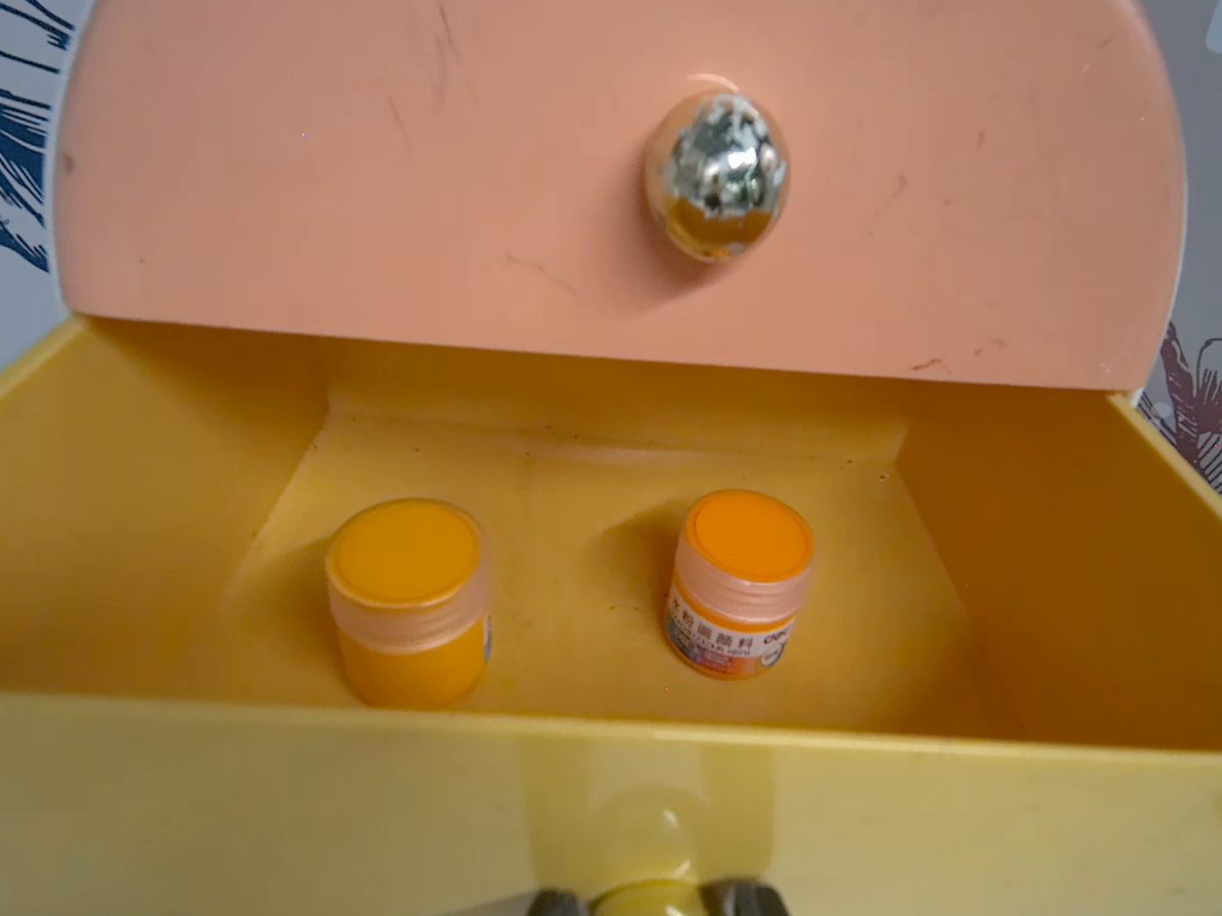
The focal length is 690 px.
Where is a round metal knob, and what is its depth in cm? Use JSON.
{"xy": [715, 152], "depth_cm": 10.4}
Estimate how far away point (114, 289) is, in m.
0.123
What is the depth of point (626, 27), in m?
0.106
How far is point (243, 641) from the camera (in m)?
0.169
